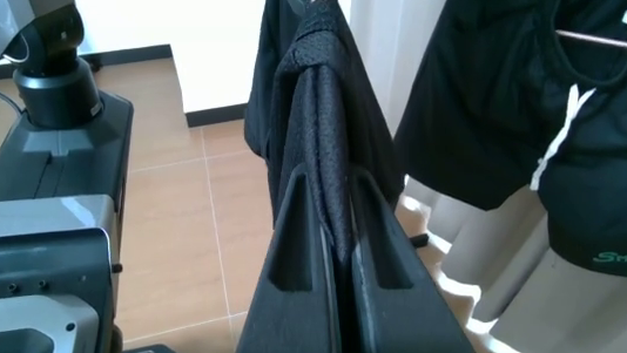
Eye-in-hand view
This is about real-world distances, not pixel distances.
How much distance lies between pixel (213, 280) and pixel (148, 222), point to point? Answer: 39.3 cm or so.
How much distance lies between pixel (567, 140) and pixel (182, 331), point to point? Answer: 112.9 cm or so.
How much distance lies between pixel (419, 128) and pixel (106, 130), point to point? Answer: 51.5 cm or so.
